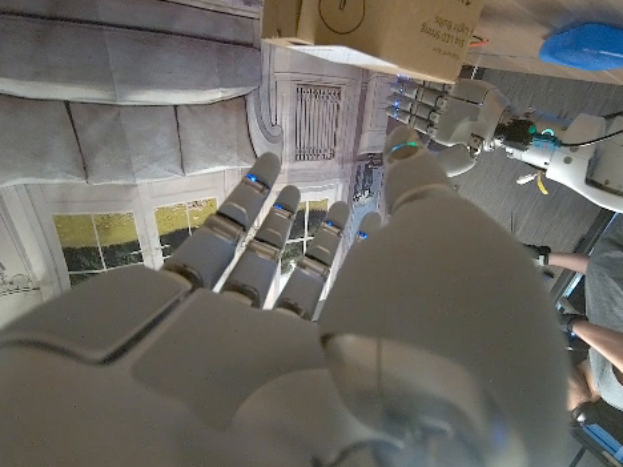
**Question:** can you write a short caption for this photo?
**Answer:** a robot's wrist camera looks past its own grey hand in a room with a photo-like backdrop, with another robot hand nearby.

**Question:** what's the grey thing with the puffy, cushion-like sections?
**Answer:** it looks like a grey upholstered couch, possibly just printed on a backdrop.

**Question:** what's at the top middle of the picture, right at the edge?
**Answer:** it's a brown cardboard box with printing on it.

**Question:** Measure the spot at 149,77 to the box @ 376,25, straight line. Reply in plain English.
**Answer:** roughly 56.0 cm

